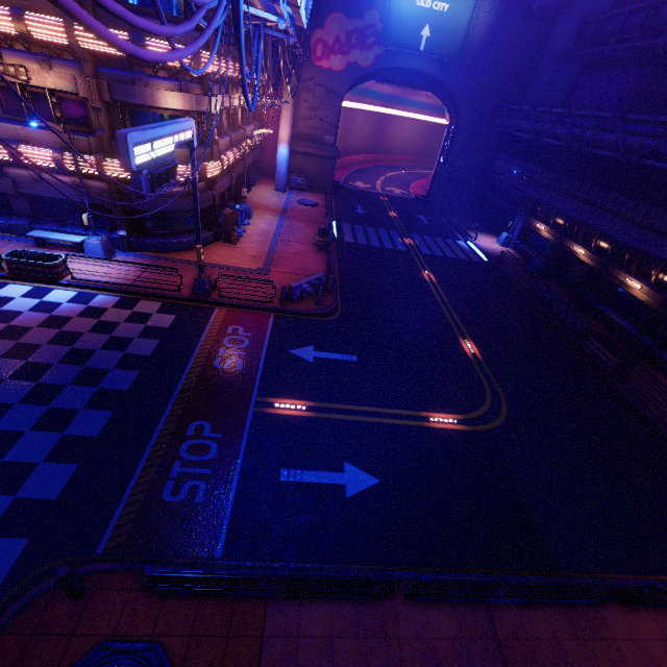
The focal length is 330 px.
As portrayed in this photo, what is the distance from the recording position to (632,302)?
19891 millimetres

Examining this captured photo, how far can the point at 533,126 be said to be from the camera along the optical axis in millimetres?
27312

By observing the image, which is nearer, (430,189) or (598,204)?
(598,204)

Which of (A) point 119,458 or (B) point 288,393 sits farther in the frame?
(B) point 288,393

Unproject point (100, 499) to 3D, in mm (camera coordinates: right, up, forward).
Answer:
(-5778, -4124, 8273)

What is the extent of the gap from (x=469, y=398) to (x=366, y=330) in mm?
5519

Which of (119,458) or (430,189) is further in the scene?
(430,189)

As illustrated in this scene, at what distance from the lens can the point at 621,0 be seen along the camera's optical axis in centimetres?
2675

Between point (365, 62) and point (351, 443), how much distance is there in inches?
1385

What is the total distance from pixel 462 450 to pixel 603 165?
24.7 meters

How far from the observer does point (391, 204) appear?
1484 inches

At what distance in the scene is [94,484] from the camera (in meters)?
8.54

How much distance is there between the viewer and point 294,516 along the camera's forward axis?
8.70m

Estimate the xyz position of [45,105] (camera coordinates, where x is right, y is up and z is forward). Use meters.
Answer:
(-13.13, 10.38, 15.20)

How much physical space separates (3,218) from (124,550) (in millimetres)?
19597

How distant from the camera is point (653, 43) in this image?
71.2 ft

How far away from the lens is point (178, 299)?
15719 mm

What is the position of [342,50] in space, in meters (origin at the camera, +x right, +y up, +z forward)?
(0.81, 25.82, 30.44)

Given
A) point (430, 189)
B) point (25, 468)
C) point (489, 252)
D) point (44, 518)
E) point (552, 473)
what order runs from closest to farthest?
point (44, 518), point (25, 468), point (552, 473), point (489, 252), point (430, 189)

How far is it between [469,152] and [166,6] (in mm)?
30900

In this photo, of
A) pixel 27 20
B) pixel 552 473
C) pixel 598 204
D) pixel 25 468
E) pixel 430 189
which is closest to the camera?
pixel 25 468

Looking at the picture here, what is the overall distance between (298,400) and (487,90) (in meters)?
36.9

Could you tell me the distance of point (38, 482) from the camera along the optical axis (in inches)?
329
